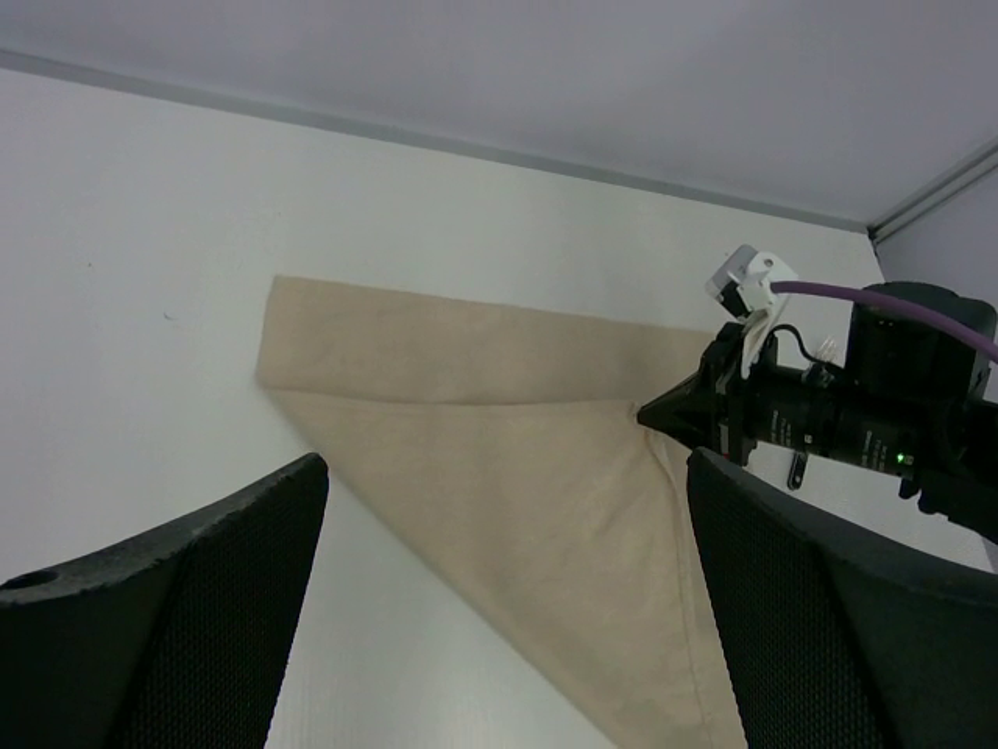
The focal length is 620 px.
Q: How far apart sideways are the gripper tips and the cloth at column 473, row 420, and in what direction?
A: Looks like 2.9 centimetres to the left.
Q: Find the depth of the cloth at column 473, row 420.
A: It's 56.1 centimetres away.
